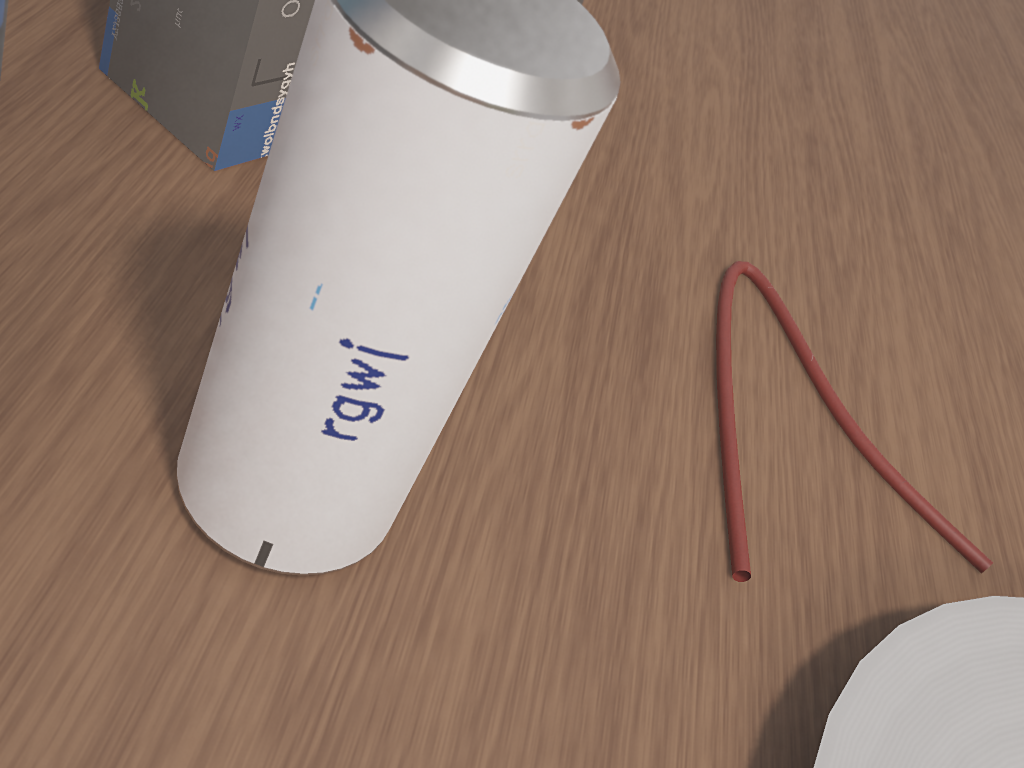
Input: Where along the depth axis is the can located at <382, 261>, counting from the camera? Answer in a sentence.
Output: Measured from the camera, the can located at <382, 261> is 0.186 m away.
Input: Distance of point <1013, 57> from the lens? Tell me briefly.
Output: The scene depth at point <1013, 57> is 0.826 m.
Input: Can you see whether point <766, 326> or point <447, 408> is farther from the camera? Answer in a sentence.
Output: When point <766, 326> and point <447, 408> are compared by camera distance, the farther is point <766, 326>.
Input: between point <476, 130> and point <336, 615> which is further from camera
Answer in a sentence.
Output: Of point <476, 130> and point <336, 615>, the one with the larger depth is point <336, 615>.
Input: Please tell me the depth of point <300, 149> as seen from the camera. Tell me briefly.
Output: The distance from the camera to point <300, 149> is 0.183 m.
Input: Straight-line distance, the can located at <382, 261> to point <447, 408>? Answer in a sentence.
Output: The distance of the can located at <382, 261> from point <447, 408> is about 0.049 m.
